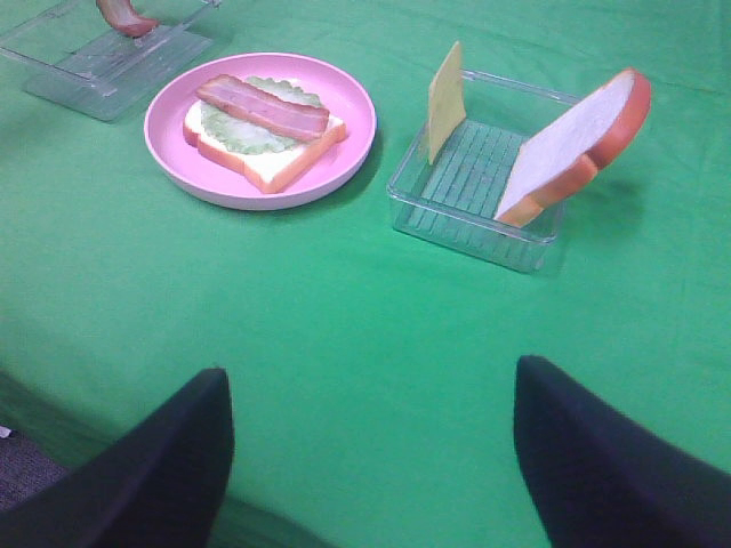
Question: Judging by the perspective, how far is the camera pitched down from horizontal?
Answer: 52°

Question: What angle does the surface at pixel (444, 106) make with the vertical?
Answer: 13°

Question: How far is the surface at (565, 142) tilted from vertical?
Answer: 28°

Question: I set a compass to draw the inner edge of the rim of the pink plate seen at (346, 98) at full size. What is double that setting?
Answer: 19.9 centimeters

